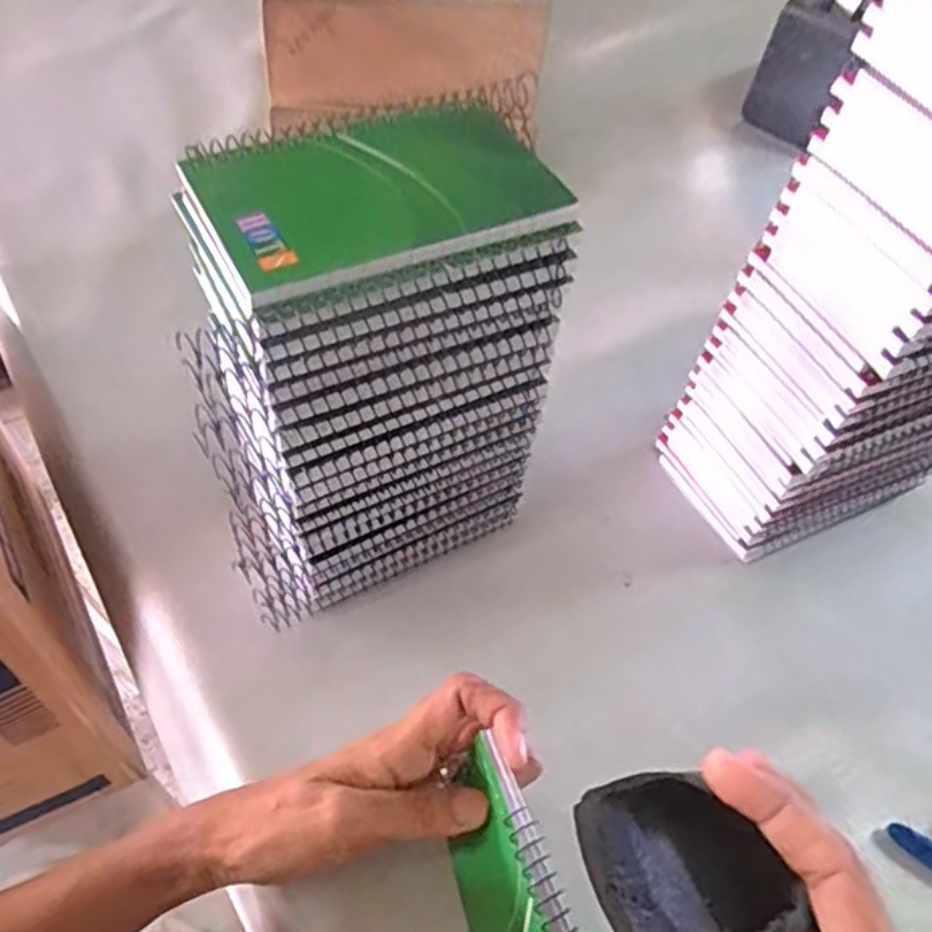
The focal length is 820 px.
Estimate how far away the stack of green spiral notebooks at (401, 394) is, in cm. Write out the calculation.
Endpoints: (374, 112), (374, 587)
True span ≈ 22.1 cm
Apparent span = 587 - 112 = 475 px
Depth = focal length * true span / apparent span = 820 * 22.1 / 475 = 38.2 cm
